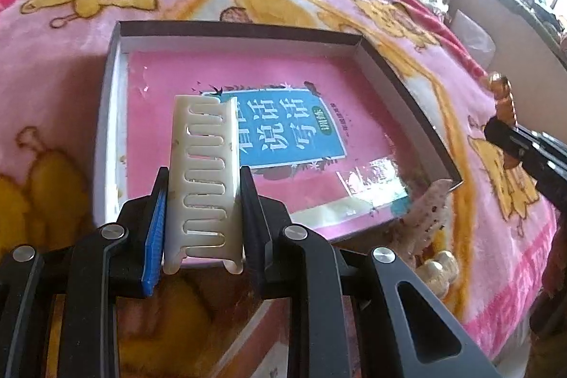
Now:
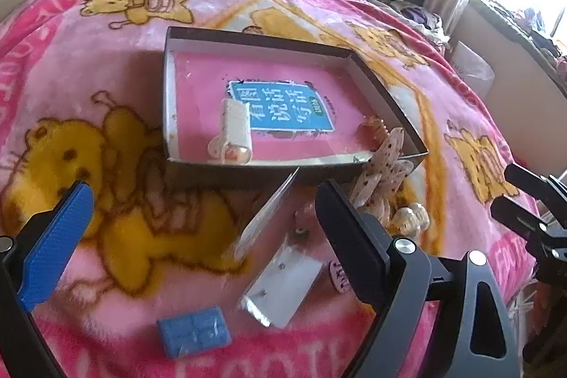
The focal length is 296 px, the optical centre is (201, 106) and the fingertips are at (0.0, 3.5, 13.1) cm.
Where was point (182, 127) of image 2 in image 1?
[135, 174]
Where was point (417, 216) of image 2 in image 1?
[446, 269]
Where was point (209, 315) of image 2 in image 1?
out of view
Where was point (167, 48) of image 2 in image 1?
[117, 51]
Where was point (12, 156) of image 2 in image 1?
out of view
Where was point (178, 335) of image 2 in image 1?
out of view
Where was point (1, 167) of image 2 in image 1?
out of view
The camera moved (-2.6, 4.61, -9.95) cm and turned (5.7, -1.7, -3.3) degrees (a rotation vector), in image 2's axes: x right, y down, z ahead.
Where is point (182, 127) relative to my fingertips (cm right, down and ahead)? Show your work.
Same point in image 1: (135, 174)
Lens distortion: small
With the camera's turn undone = (135, 174) rotated by (-5.7, 1.7, 3.3) degrees = (138, 201)
Shift in y = 201 - 127 = 74 px
Pixels from centre = 201 - 106 = 95 px
Depth = (focal length * move down - pixels from centre * move ahead) / shift = (296 * 4.61 - 95 * (-9.95)) / 74 = (1364.56 - (-945.25)) / 74 = 2309.81 / 74 = 31.2 cm
Right of the camera = (x - centre x) * depth / focal length = (182 - 201) * 31.2 / 296 = -2.0 cm
Down from the camera = (y - centre y) * depth / focal length = (127 - 106) * 31.2 / 296 = 2.2 cm
From the fingertips = (right, down, depth) - fingertips = (-2.0, 2.2, 31.2) - (0.0, 3.5, 13.1) = (-2.0, -1.3, 18.1) cm
Between the fingers? no
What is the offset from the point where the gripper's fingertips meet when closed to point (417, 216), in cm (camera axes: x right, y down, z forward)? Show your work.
Same point in image 1: (446, 269)
Lens distortion: too large to triangulate
Estimated depth ~ 23.0 cm
Right of the camera ~ 22.4 cm
Down from the camera ~ 11.4 cm
From the fingertips = (right, down, depth) - fingertips = (22.4, 11.4, 23.0) - (0.0, 3.5, 13.1) = (22.4, 7.9, 9.9) cm
Between the fingers? no
